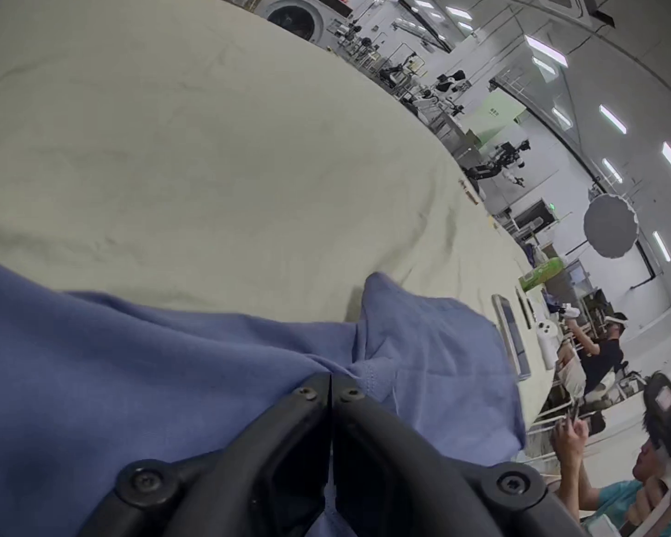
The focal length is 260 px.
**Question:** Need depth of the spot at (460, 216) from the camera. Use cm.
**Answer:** roughly 51.8 cm

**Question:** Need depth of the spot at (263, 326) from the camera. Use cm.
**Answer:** roughly 12.0 cm

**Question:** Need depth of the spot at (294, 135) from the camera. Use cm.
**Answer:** roughly 24.1 cm

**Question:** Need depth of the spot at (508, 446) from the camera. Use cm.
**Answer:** roughly 16.9 cm

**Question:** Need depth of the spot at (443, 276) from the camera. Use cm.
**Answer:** roughly 30.1 cm

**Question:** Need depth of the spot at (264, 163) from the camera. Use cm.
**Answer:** roughly 18.9 cm

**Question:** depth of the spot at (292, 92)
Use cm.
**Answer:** roughly 30.5 cm

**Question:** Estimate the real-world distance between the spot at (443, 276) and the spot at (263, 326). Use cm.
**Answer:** roughly 24.6 cm

